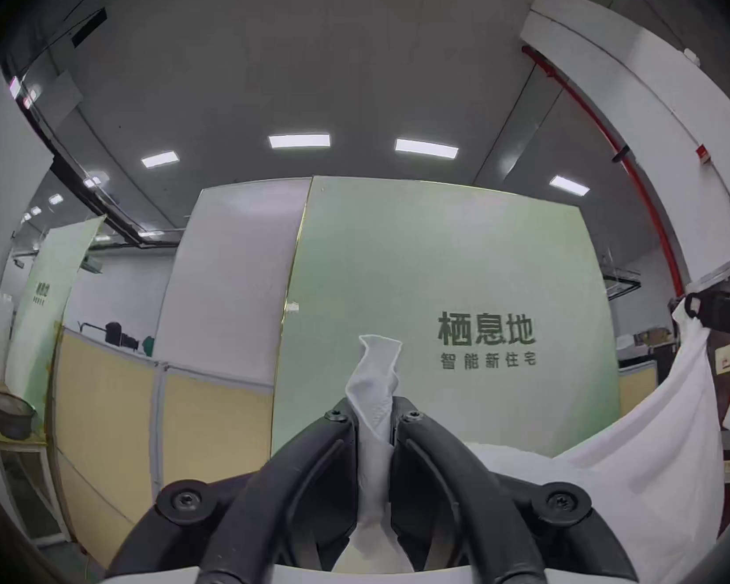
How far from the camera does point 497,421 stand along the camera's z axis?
54.0cm

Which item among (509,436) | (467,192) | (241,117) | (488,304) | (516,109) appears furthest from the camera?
(241,117)

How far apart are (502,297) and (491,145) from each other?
15.311 ft

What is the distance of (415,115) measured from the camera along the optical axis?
3.481 meters

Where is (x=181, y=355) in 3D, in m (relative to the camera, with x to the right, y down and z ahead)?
(-0.553, 0.191, 0.612)

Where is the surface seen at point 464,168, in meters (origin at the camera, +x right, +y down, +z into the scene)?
(2.029, -2.567, 4.509)

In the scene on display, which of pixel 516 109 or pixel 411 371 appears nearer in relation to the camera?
pixel 411 371

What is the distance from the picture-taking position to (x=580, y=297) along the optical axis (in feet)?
2.179

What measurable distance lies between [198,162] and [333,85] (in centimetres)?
350.8

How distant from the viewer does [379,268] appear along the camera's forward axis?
70.1 centimetres

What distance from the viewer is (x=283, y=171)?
4.844 m

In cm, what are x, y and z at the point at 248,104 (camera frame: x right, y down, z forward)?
(-202.3, -319.1, 320.5)

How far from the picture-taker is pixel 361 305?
0.661m

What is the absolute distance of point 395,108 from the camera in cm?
337.8

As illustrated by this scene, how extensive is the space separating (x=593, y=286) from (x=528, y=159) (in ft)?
12.261

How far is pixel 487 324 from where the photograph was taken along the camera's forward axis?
25.21 inches

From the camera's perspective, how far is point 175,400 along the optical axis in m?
0.555

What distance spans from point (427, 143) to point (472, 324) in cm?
452.2

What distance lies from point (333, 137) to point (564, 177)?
171.71 inches

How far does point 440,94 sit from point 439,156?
1.419 meters

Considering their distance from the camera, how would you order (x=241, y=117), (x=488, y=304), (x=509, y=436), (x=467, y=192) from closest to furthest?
1. (x=509, y=436)
2. (x=488, y=304)
3. (x=467, y=192)
4. (x=241, y=117)

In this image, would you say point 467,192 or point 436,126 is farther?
point 436,126

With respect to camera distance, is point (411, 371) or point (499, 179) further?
point (499, 179)
